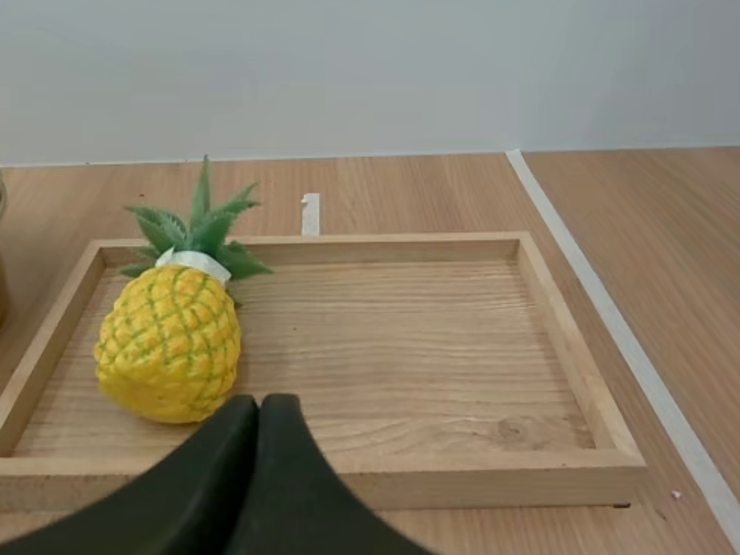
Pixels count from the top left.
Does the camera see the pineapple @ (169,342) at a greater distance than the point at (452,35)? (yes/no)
no
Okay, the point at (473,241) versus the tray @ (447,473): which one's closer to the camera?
tray @ (447,473)
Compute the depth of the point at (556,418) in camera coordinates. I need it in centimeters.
26.6
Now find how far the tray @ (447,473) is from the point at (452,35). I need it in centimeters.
32.8
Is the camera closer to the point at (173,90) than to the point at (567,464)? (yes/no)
no
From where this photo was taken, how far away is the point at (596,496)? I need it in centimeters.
23.8
